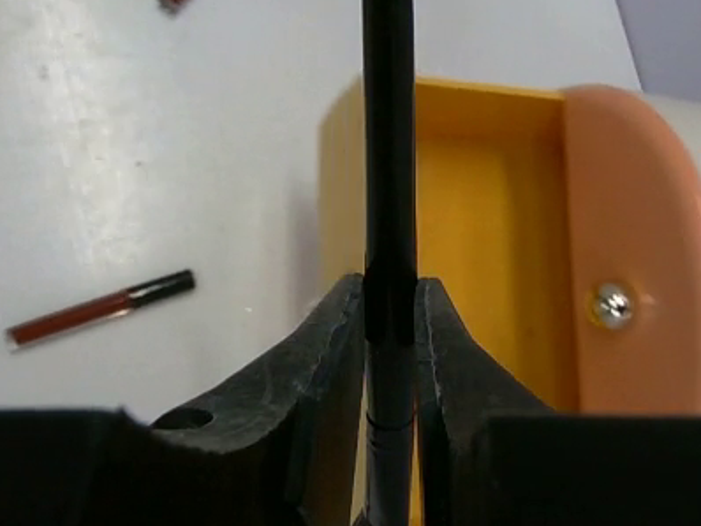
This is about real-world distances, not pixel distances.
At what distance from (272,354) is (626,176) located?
234 millimetres

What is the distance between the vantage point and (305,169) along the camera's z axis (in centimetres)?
46.8

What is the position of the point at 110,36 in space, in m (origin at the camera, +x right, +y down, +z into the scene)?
(-0.150, -0.143, 0.437)

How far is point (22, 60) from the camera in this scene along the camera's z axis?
16.53 inches

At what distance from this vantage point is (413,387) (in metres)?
0.156

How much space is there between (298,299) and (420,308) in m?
0.339

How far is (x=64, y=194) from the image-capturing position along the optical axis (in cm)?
42.1

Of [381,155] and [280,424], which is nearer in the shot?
[280,424]

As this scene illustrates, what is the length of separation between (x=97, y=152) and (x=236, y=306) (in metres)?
0.126

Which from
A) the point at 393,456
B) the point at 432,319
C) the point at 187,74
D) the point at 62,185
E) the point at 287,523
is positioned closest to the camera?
the point at 287,523

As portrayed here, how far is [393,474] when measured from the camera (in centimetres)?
16.9

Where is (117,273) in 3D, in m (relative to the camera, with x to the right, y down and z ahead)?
(-0.138, 0.006, 0.426)

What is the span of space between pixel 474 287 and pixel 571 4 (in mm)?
306

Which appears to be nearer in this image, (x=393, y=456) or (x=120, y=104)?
(x=393, y=456)

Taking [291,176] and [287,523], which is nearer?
[287,523]

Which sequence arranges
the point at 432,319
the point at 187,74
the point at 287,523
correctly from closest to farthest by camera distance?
the point at 287,523 < the point at 432,319 < the point at 187,74

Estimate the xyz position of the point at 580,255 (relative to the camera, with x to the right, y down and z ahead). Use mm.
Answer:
(108, -3, 318)

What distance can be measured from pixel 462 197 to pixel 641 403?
0.154 m

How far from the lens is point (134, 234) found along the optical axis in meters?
0.431

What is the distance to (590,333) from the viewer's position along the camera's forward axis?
0.310 metres

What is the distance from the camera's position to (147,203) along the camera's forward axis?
43.5 cm

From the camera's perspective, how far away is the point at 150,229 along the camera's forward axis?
0.434 m

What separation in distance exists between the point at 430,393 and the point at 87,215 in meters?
0.379
